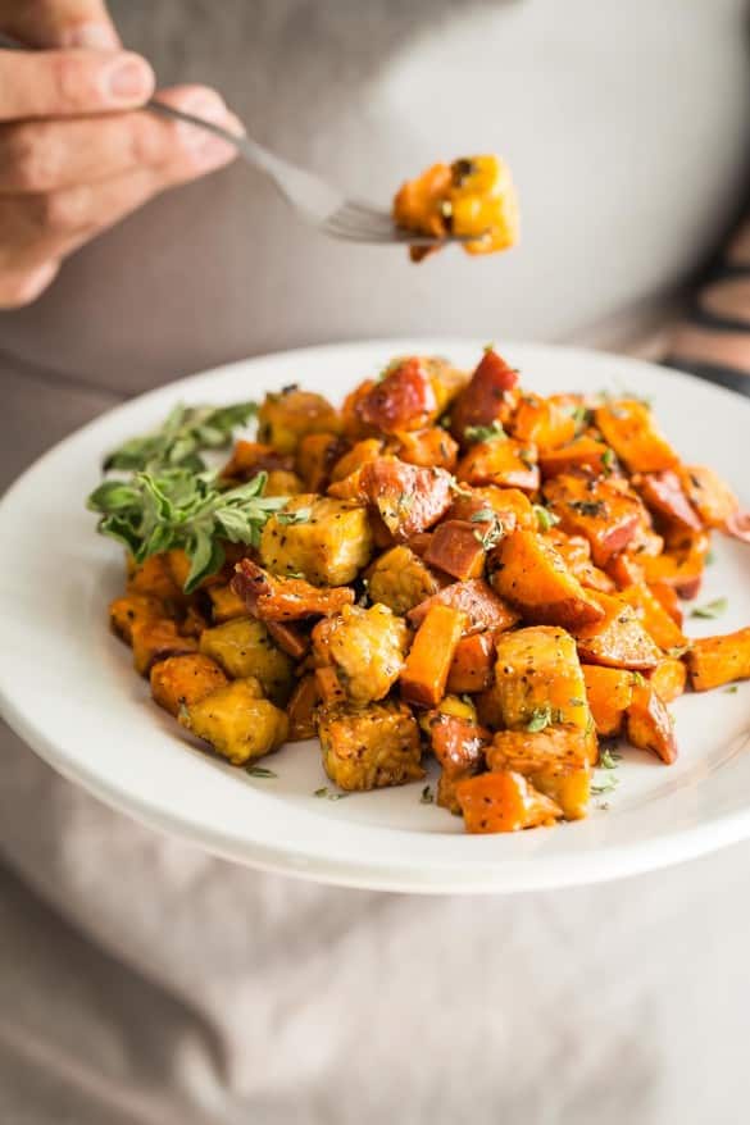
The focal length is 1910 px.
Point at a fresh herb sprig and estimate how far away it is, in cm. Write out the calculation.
Location: (182, 517)
Endpoints: (87, 506), (282, 506)
Apparent size = 282 - 87 = 195 px
True size ≈ 5.8 cm
Distance from the camera = focal length × true size / apparent size = 1910 × 5.8 / 195 = 56.8 cm
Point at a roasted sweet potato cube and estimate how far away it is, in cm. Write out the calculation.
Location: (285, 595)
Endpoints: (232, 584), (350, 604)
Apparent size = √((350 - 232)² + (604 - 584)²) = 120 px
True size ≈ 3.4 cm
Distance from the camera = focal length × true size / apparent size = 1910 × 3.4 / 120 = 54.1 cm
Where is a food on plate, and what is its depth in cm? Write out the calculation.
Location: (423, 583)
Endpoints: (100, 527), (746, 629)
Apparent size = √((746 - 100)² + (629 - 527)²) = 654 px
True size ≈ 18.9 cm
Distance from the camera = focal length × true size / apparent size = 1910 × 18.9 / 654 = 55.2 cm
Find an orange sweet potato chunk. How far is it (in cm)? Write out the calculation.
Location: (541, 583)
Endpoints: (498, 546), (591, 623)
Apparent size = √((591 - 498)² + (623 - 546)²) = 121 px
True size ≈ 3.4 cm
Distance from the camera = focal length × true size / apparent size = 1910 × 3.4 / 121 = 53.7 cm
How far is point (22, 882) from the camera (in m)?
0.659
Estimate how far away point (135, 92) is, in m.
0.621
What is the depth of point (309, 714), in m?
0.546
